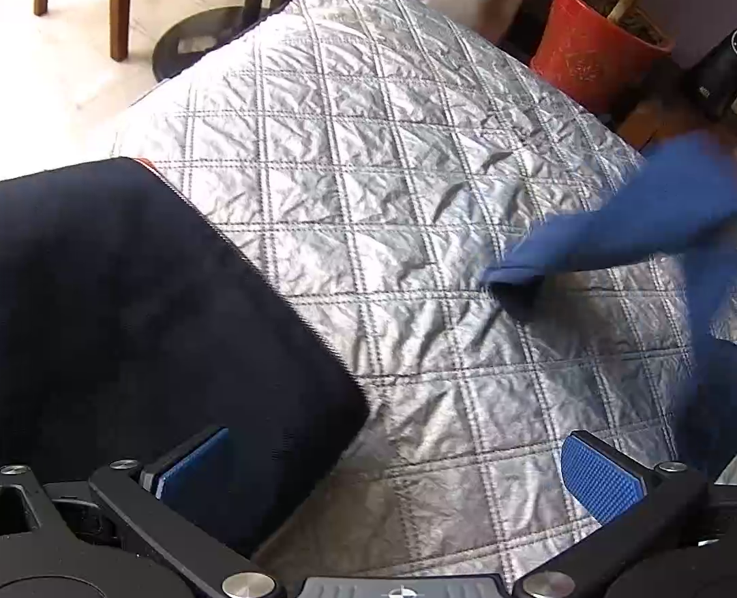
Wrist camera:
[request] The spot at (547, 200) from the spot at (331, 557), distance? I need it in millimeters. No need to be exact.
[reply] 300
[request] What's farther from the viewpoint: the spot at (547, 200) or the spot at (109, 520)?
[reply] spot at (547, 200)
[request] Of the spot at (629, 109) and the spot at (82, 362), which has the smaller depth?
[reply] spot at (82, 362)
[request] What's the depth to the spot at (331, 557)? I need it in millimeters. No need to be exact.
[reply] 225
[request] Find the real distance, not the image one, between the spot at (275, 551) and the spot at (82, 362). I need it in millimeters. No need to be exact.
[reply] 125
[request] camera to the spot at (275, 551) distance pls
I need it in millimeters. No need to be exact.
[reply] 220
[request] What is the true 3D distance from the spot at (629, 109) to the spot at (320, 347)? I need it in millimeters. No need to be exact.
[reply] 904
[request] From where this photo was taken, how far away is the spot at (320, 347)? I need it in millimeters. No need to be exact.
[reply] 223
